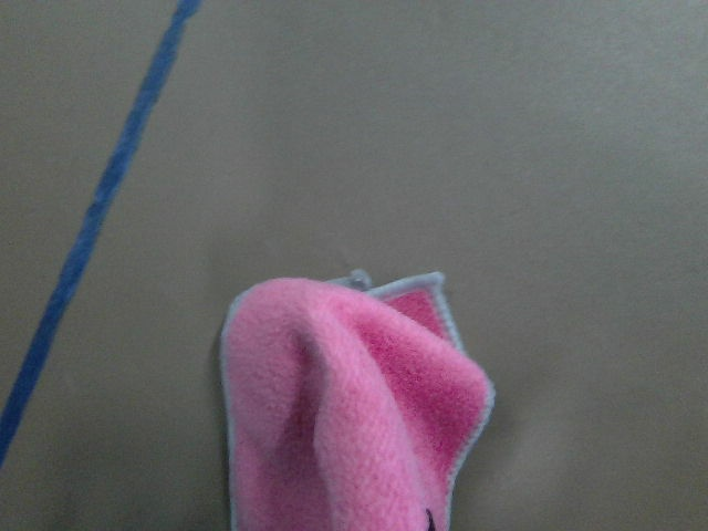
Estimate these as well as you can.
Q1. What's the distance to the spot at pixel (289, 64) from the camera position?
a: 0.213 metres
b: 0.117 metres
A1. a

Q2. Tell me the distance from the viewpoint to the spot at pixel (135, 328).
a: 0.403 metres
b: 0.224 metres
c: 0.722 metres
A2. b

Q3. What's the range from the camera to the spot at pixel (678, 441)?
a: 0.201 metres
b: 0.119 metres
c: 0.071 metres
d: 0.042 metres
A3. a

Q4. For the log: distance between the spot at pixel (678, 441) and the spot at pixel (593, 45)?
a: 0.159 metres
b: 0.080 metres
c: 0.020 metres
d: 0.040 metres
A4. a

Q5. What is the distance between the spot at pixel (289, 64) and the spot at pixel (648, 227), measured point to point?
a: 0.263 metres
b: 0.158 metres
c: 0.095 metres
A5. b

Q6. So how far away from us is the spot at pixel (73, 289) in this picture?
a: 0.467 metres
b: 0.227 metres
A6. b

